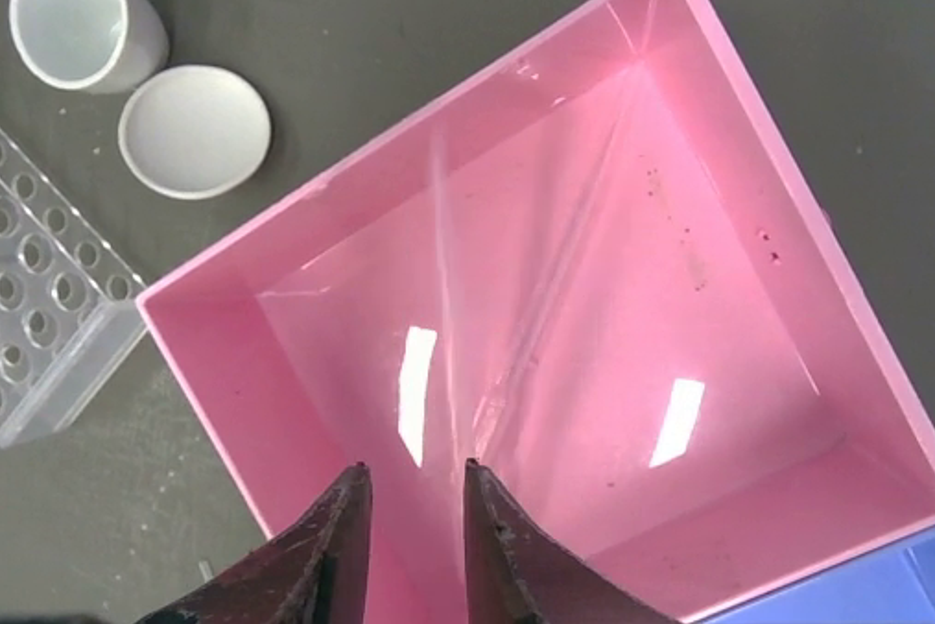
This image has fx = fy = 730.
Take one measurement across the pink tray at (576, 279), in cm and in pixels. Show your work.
Physical span ≈ 16.5 cm
Edge pixels: (265, 530), (827, 227)
Apparent span = √((827 − 265)² + (530 − 227)²) = 638 px
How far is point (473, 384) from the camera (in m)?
0.260
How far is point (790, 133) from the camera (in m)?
0.227
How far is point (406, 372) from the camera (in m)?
0.265
